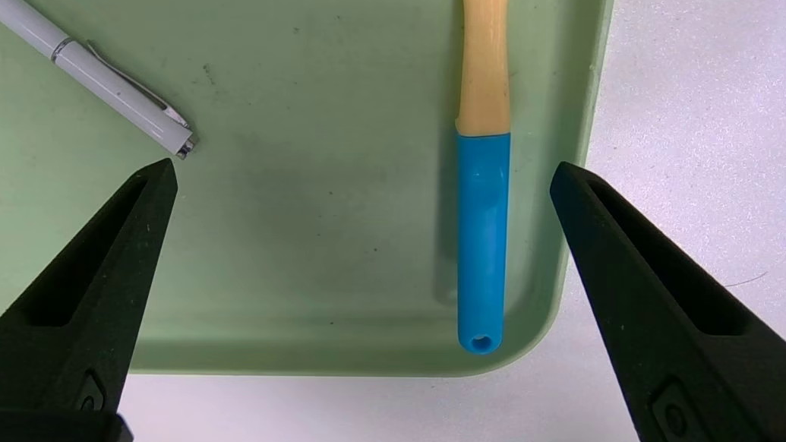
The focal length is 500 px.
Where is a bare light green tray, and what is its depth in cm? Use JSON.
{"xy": [282, 23], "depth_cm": 14.2}
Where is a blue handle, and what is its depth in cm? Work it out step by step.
Position in the image: (482, 152)
Edge pixels: (458, 243), (506, 243)
Apparent size = 506 - 458 = 48 px
Real size ~ 1.4 cm
Depth = focal length * real size / apparent size = 500 * 1.4 / 48 = 14.6 cm
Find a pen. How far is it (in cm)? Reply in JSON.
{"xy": [131, 99], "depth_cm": 14.8}
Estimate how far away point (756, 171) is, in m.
0.152
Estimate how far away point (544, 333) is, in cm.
17.1
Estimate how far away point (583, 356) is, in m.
0.191
